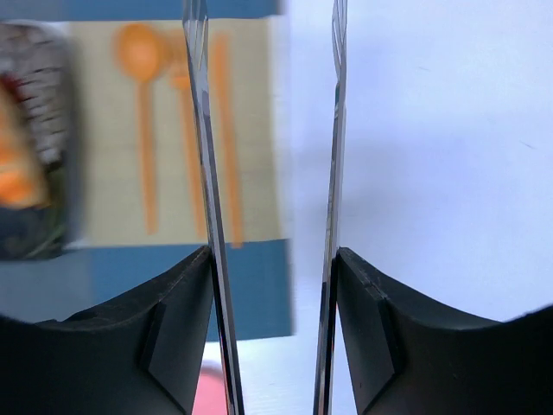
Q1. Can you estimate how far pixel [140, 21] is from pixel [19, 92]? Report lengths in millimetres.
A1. Somewhere around 117mm.

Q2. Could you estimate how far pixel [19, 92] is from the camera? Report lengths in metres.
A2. Around 0.281m.

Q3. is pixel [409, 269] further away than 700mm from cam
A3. Nope

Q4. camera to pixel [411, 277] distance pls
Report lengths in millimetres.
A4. 320mm, roughly.

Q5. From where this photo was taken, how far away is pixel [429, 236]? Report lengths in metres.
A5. It's roughly 0.317m from the lens.

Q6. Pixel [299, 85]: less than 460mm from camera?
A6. Yep

